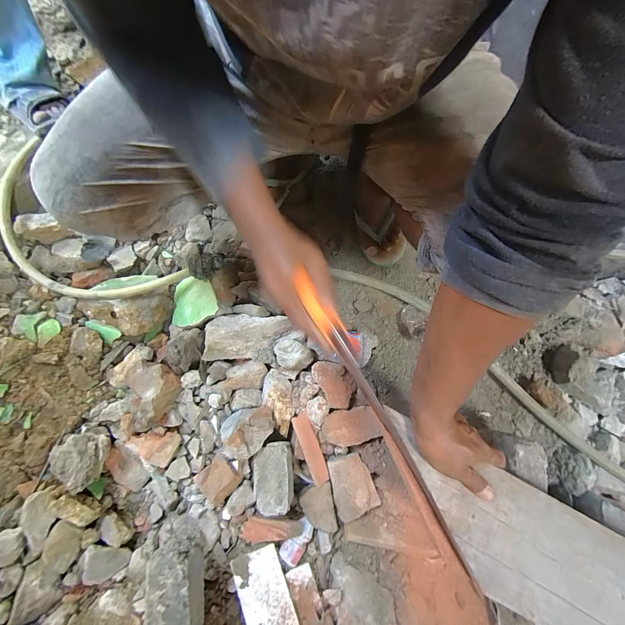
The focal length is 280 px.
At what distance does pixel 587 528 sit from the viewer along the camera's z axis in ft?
1.23

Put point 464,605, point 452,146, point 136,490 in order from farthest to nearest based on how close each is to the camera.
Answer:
point 136,490
point 464,605
point 452,146

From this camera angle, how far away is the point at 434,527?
384 millimetres

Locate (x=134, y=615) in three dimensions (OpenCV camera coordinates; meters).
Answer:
(-0.314, 0.532, 0.498)

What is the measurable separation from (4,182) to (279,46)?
0.83 meters

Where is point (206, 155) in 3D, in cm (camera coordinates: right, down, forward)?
(-11.7, -17.3, 31.2)

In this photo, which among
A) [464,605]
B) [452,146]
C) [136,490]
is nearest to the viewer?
[452,146]

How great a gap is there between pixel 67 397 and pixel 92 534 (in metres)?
0.28

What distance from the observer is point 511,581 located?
0.35m

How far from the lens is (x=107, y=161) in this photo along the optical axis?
36.2 centimetres

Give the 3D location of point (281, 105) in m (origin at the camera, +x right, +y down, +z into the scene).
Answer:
(-0.041, -0.274, 0.375)

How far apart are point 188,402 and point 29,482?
0.33 meters

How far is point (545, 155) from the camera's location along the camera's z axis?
0.17m

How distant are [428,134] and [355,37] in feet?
0.64

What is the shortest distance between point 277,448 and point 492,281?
46.6 centimetres

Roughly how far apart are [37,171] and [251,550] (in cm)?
68.0

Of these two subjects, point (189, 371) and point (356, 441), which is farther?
point (189, 371)

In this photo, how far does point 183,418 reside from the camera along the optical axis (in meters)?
0.60

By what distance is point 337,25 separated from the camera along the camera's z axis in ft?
0.64

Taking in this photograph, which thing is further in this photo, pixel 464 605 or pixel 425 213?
pixel 464 605

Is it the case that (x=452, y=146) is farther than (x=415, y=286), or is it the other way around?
(x=415, y=286)

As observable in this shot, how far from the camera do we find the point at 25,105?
64.0cm

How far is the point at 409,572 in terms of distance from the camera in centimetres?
50.9
